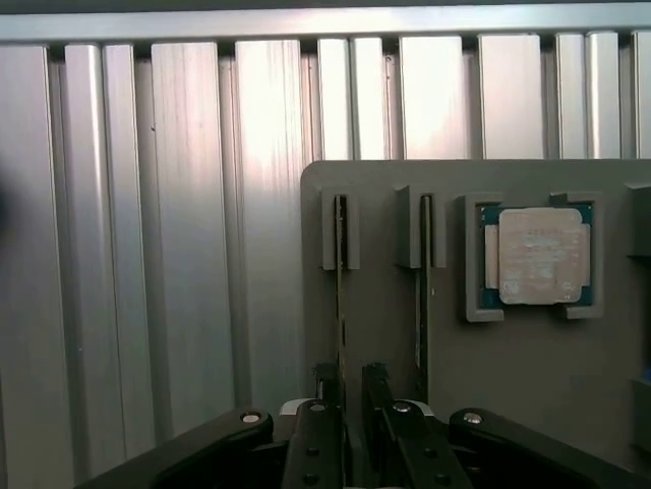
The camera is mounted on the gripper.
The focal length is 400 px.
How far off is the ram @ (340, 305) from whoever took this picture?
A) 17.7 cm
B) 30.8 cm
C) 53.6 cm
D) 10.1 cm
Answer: A
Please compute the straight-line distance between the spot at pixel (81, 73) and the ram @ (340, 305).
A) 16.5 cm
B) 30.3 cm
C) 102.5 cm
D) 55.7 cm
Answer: A
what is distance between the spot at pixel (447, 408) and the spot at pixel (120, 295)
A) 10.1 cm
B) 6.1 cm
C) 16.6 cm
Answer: C
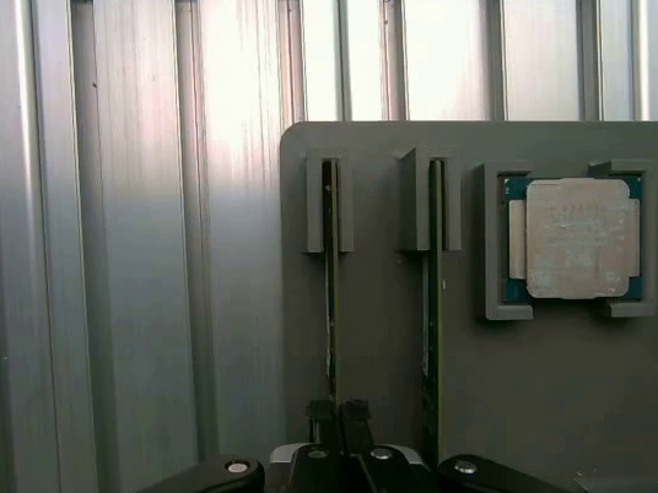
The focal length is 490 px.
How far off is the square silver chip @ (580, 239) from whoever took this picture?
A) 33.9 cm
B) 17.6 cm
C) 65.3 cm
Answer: B
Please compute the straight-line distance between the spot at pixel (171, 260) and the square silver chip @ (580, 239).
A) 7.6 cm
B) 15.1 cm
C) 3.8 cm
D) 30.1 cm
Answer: B
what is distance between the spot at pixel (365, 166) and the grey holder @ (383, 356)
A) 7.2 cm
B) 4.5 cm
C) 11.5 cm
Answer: A
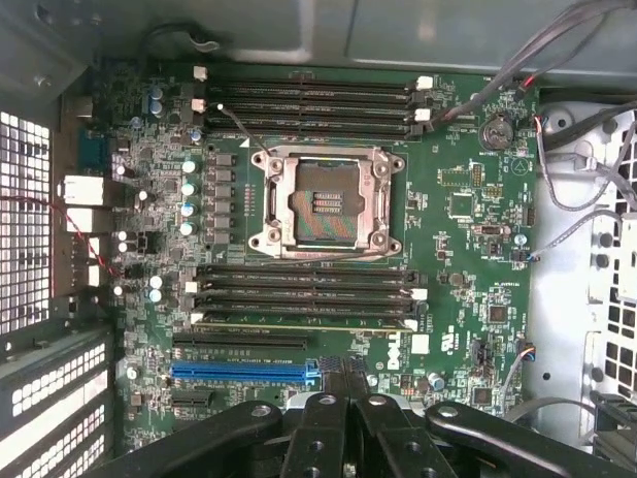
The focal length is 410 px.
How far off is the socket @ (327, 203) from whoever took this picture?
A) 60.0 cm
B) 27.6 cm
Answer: B
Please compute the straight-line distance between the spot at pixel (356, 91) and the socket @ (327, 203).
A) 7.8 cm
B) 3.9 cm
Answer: A
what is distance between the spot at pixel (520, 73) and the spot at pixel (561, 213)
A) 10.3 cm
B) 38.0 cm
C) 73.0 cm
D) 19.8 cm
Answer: A
